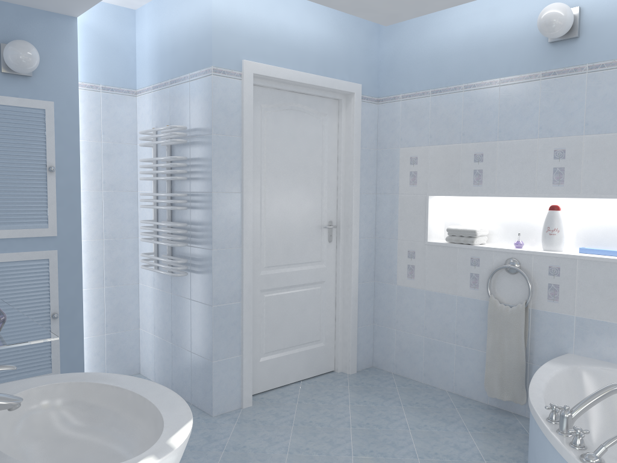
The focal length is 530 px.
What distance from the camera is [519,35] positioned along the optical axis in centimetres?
317

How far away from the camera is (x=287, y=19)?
3375 mm

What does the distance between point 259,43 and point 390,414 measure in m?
2.39

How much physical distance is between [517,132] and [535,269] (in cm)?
82

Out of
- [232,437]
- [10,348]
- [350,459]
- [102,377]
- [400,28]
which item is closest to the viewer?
[102,377]

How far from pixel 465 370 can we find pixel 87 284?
102 inches

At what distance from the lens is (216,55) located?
3.05 meters

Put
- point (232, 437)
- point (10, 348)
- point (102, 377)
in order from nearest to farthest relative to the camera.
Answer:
point (102, 377) → point (232, 437) → point (10, 348)

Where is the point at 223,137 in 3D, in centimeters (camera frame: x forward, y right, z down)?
(311, -49, -55)

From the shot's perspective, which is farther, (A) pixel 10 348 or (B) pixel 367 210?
(B) pixel 367 210

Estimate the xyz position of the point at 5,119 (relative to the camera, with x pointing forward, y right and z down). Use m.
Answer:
(3.06, -1.74, -0.64)

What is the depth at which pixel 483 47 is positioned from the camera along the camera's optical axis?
334 centimetres

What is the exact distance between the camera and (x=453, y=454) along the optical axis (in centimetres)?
276

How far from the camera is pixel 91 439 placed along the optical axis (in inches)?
52.2

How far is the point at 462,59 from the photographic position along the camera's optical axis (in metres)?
3.45

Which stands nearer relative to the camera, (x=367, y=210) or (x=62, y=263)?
(x=62, y=263)

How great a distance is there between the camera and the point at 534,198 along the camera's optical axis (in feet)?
10.9

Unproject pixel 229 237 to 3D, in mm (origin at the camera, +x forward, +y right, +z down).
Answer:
(3184, -469, 38)

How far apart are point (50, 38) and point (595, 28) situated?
122 inches

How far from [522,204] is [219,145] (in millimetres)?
1922

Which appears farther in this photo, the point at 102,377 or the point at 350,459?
the point at 350,459

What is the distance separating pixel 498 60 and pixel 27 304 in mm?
3210

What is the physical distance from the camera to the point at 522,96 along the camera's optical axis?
10.4 ft
